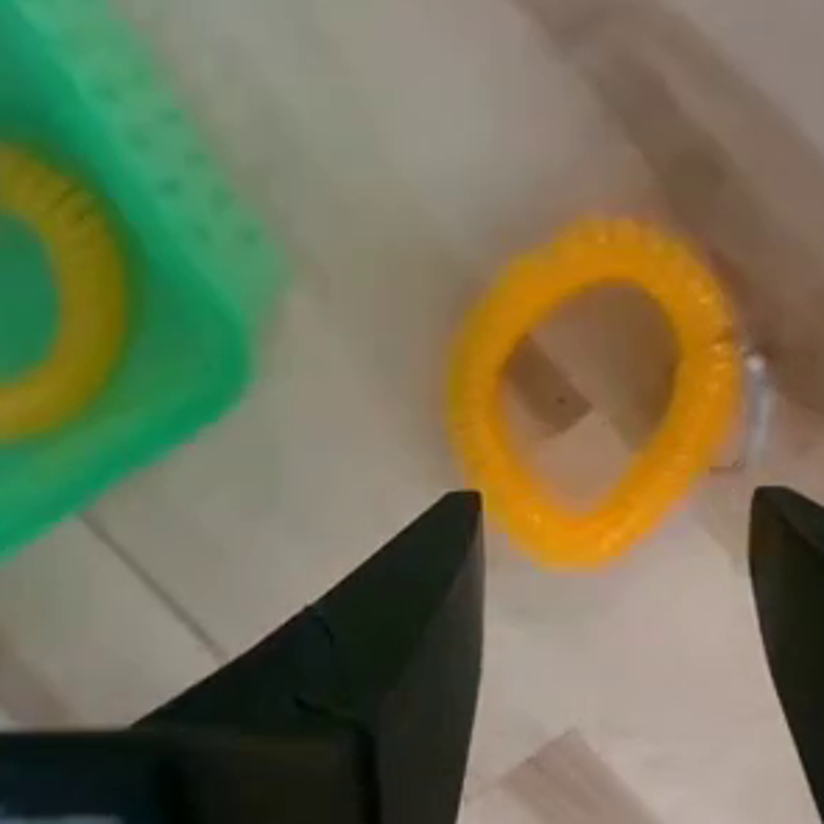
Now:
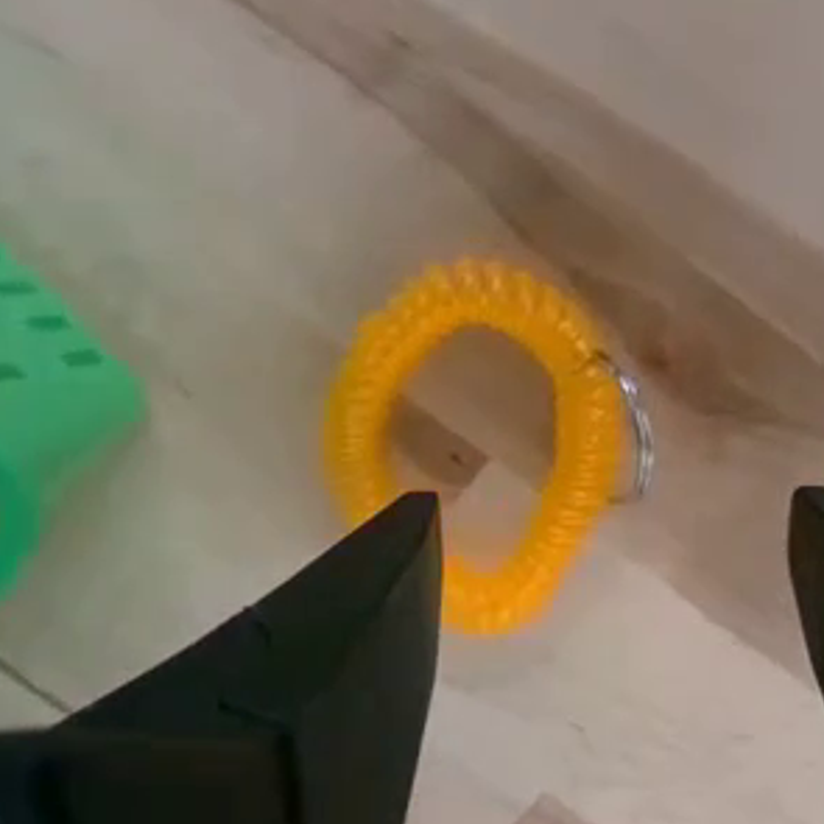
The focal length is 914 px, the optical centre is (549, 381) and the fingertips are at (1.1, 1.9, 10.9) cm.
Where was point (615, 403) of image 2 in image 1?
[734, 380]
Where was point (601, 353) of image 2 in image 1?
[731, 332]
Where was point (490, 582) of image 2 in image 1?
[578, 523]
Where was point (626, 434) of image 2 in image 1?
[738, 410]
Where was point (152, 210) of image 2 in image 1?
[331, 115]
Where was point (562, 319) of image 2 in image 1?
[704, 294]
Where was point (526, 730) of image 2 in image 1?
[574, 666]
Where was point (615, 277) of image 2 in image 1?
[752, 267]
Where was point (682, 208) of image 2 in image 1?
out of view
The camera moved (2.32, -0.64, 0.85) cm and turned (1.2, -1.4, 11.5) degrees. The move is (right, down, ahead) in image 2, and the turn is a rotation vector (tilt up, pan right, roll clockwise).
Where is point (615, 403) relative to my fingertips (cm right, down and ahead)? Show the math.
Match in image 1: (734, 380)
Lens distortion: small
Without the rotation = (734, 380) rotated by (-1.2, 1.4, -11.5) degrees = (755, 360)
Shift in x = 755 - 615 = 140 px
Pixels from centre = 755 - 549 = 206 px
Depth = (focal length * move right - pixels from centre * move ahead) / shift = (914 * 2.32 - 206 * 0.85) / 140 = (2120.48 - 175.1) / 140 = 1945.38 / 140 = 13.9 cm
Right of the camera = (x - centre x) * depth / focal length = (615 - 549) * 13.9 / 914 = 1.0 cm
Down from the camera = (y - centre y) * depth / focal length = (403 - 381) * 13.9 / 914 = 0.3 cm
Offset = (right, down, depth) - fingertips = (1.0, 0.3, 13.9) - (1.1, 1.9, 10.9) = (-0.1, -1.6, 3.0) cm
Is that point where the fingertips would close? no
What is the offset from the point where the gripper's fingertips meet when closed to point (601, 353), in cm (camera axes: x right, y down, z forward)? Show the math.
Match in image 1: (731, 332)
Lens distortion: small
Without the rotation = (731, 332) rotated by (-1.2, 1.4, -11.5) degrees = (742, 313)
Shift in x = 742 - 601 = 141 px
Pixels from centre = 742 - 549 = 193 px
Depth = (focal length * move right - pixels from centre * move ahead) / shift = (914 * 2.32 - 193 * 0.85) / 141 = (2120.48 - 164.05) / 141 = 1956.43 / 141 = 13.9 cm
Right of the camera = (x - centre x) * depth / focal length = (601 - 549) * 13.9 / 914 = 0.8 cm
Down from the camera = (y - centre y) * depth / focal length = (353 - 381) * 13.9 / 914 = -0.4 cm
Offset = (right, down, depth) - fingertips = (0.8, -0.4, 13.9) - (1.1, 1.9, 10.9) = (-0.3, -2.3, 3.0) cm
Is that point where the fingertips would close? no
